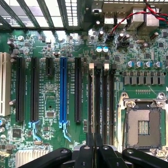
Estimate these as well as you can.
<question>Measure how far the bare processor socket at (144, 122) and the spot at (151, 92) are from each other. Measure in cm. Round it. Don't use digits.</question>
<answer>four centimetres</answer>
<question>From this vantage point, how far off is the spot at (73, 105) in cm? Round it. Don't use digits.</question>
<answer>twenty centimetres</answer>
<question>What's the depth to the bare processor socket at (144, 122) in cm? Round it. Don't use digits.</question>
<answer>twenty centimetres</answer>
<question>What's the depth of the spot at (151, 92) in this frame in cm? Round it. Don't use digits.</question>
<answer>twenty centimetres</answer>
